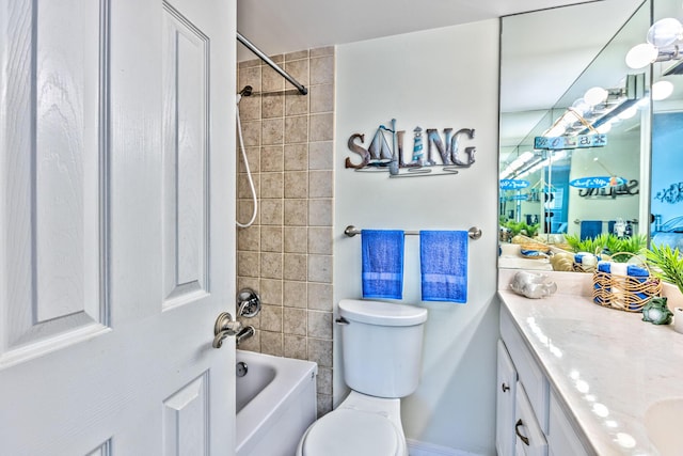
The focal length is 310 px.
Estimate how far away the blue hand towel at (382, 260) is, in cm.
162.8
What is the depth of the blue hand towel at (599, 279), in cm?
132.9
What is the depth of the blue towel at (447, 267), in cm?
154.8
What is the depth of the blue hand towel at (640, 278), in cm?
123.8
